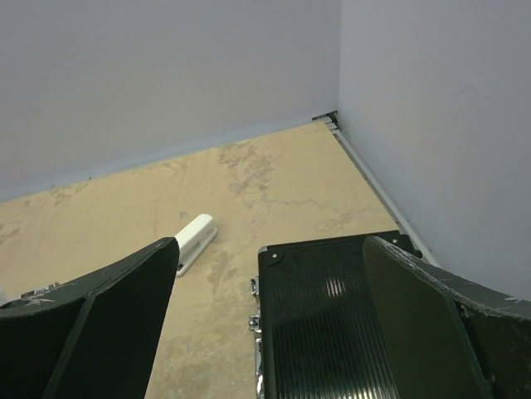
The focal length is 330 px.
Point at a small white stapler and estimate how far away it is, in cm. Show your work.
Pixel: (200, 232)
Edges: (178, 233), (200, 252)
Size in the image = sqrt((200 - 178)**2 + (252 - 233)**2) = 29 px
Actual size ~ 4.7 cm
Distance = focal length * actual size / size in the image = 330 * 4.7 / 29 = 53.5 cm
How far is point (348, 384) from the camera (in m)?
0.315
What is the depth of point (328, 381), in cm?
31.9
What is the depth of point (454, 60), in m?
0.384
